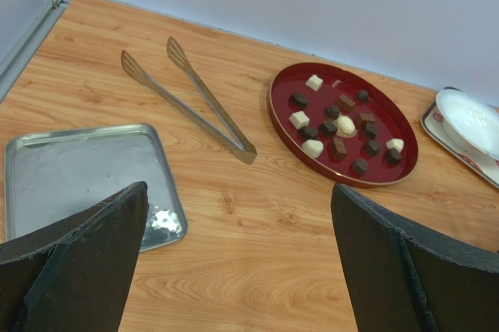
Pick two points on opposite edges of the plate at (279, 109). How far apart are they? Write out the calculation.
Real size ≈ 30.0 cm
Edge pixels: (273, 78), (409, 174)
Size in pixels = √((409 - 273)² + (174 - 78)²) = 166 px
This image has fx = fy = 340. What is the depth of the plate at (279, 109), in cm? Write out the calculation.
Distance from the camera = focal length × real size / size in pixels = 340 × 30.0 / 166 = 61.4 cm
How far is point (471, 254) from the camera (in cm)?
7.3
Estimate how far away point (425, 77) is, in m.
0.84
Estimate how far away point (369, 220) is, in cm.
10.4
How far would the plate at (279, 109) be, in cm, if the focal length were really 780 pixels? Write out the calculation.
Distance from the camera = focal length × real size / size in pixels = 780 × 30.0 / 166 = 141.0 cm
